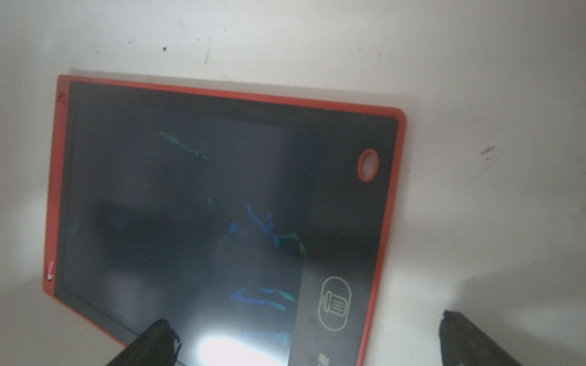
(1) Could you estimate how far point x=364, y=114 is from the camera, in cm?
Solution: The depth is 10 centimetres.
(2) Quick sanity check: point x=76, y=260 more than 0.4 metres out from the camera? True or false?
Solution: False.
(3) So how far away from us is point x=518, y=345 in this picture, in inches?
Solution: Its depth is about 4 inches.
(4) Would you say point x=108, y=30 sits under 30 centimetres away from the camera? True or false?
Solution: True.
